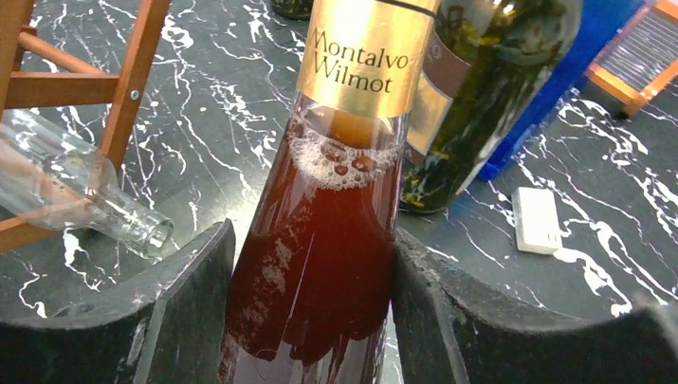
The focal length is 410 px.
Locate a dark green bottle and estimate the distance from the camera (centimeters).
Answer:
(482,79), 22.3 centimeters

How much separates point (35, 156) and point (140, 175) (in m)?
0.107

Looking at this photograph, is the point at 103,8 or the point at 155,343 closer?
the point at 155,343

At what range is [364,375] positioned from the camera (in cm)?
12.0

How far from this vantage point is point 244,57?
0.435 m

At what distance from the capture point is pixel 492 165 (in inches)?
14.77

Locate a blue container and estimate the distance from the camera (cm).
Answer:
(608, 34), 23.9 cm

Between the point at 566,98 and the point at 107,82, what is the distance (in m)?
0.331

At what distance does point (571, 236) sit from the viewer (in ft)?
1.213

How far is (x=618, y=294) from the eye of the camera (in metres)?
0.348

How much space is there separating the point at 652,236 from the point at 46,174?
485mm

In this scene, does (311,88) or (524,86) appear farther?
(524,86)

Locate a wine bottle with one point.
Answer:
(323, 229)

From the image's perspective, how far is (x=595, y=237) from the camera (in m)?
0.371

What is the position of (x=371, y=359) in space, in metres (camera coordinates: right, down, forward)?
(0.009, 0.049, 0.121)

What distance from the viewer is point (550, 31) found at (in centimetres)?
20.2

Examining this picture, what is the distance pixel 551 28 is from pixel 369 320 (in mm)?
171

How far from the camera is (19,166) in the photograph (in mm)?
246

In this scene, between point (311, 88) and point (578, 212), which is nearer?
point (311, 88)

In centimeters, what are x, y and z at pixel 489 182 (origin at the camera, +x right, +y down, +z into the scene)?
(14.0, -0.9, 38.9)

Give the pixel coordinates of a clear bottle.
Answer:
(64, 187)

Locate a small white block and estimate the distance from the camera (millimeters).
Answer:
[539,221], 358 millimeters
